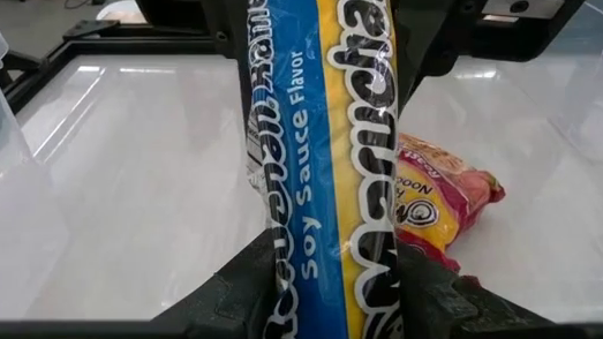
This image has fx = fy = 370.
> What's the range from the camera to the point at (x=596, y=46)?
about 508 millimeters
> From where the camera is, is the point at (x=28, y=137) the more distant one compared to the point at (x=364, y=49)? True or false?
true
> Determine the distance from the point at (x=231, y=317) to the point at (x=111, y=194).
about 294 millimeters
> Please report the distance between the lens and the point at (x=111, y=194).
about 311 millimeters
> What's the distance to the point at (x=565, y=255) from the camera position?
about 266 millimeters
